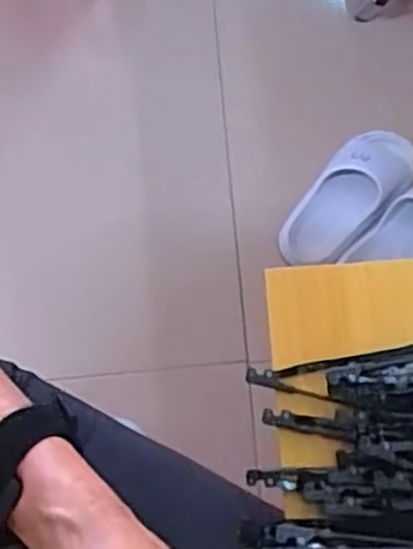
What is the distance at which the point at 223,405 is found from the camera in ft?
2.991

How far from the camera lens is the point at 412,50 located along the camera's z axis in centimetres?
108.2

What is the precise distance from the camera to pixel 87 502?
287 mm

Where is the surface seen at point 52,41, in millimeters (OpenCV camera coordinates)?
(-227, -346, 1089)

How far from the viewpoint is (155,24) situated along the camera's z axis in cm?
108.2

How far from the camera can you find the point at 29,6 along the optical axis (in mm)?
1074

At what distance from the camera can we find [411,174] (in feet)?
3.254

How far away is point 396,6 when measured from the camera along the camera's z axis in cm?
108.8

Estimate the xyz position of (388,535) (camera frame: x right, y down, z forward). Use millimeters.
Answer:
(85, 121, 360)

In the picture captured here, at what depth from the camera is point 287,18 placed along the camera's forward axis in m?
1.083

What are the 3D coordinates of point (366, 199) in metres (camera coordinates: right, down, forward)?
(0.203, -0.096, 0.941)

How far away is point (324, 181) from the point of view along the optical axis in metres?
0.959
